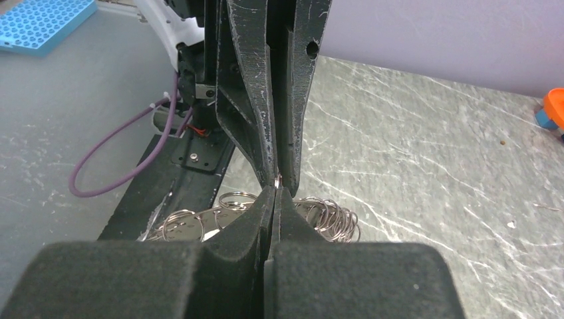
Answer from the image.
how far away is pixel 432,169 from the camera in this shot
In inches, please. 18.7 inches
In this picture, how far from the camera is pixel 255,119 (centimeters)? 16.5 centimeters
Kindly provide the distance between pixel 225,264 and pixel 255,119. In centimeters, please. 12.8 centimeters
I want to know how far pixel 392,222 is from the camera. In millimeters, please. 412 millimeters
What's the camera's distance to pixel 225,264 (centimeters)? 4.3 centimeters
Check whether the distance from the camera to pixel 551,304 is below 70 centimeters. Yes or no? Yes
